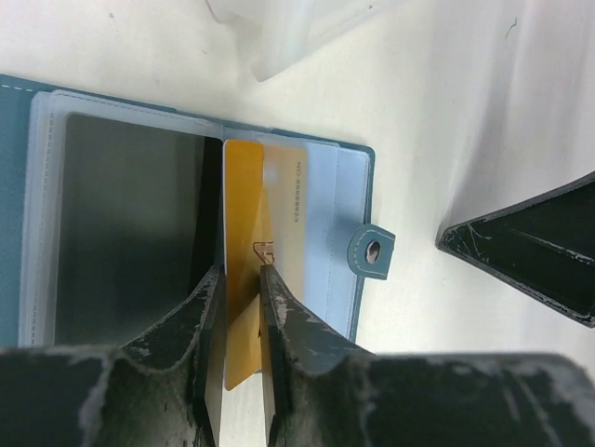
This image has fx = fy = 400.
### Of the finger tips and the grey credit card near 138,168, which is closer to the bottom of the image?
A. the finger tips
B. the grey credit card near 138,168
A

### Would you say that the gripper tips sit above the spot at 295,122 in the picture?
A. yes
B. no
B

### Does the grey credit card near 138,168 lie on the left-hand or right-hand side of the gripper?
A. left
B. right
A

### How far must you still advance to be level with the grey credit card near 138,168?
0.024 m

